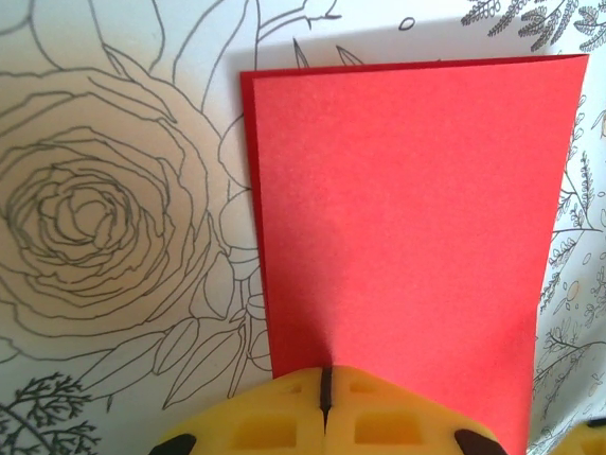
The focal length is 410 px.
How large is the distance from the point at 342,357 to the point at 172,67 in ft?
0.223

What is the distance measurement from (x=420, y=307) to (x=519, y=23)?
0.240 feet

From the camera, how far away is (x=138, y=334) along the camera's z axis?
67mm

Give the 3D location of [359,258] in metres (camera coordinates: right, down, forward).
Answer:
(0.012, 0.006, 0.086)

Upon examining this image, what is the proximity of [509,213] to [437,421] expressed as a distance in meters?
0.067

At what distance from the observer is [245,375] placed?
8.1 centimetres

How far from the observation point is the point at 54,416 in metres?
0.063

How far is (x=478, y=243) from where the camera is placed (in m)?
0.106

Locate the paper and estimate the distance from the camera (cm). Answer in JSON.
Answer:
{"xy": [408, 233], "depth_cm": 9.1}

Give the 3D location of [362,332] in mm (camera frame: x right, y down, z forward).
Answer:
(14, 24, 93)

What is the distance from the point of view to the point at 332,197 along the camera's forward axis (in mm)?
78

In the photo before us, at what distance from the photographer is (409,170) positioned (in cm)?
8.5

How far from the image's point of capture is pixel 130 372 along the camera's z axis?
0.221 feet

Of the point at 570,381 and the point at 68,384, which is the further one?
the point at 570,381

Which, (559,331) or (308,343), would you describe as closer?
(308,343)

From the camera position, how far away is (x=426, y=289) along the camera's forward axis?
10.0 cm

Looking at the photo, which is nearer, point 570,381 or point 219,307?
point 219,307

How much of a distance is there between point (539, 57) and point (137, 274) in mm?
107
